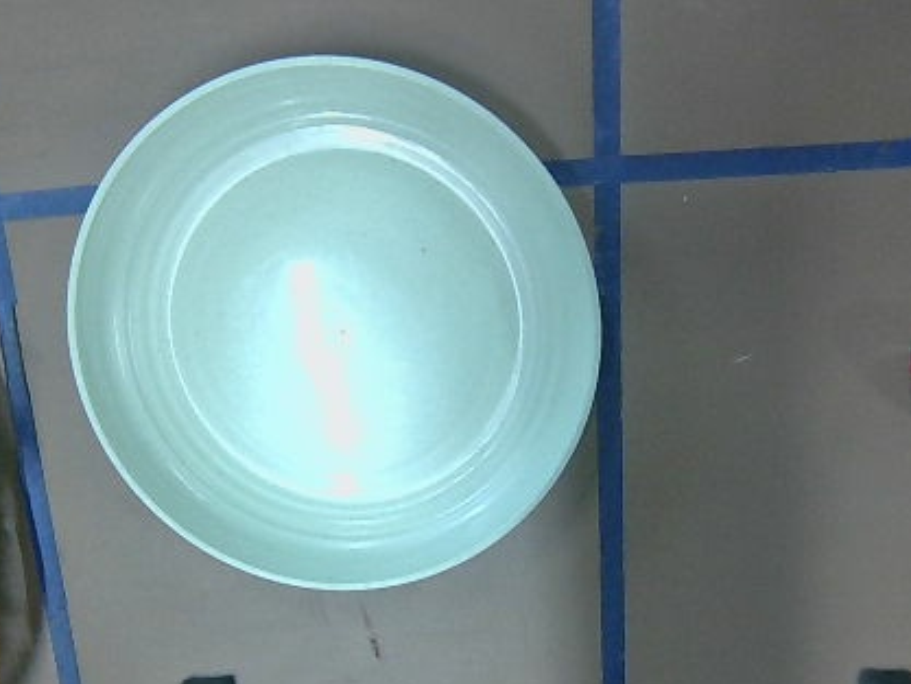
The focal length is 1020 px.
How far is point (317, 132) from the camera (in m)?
0.366
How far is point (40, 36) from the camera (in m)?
0.373
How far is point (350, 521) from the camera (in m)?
0.406
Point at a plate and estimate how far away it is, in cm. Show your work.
Position in the image: (335, 304)
Edge pixels: (68, 323), (599, 323)
Size in the image = 599 − 68 = 531 px
Real size ≈ 19.4 cm
Distance from the camera = focal length × real size / size in the image = 1020 × 19.4 / 531 = 37.3 cm
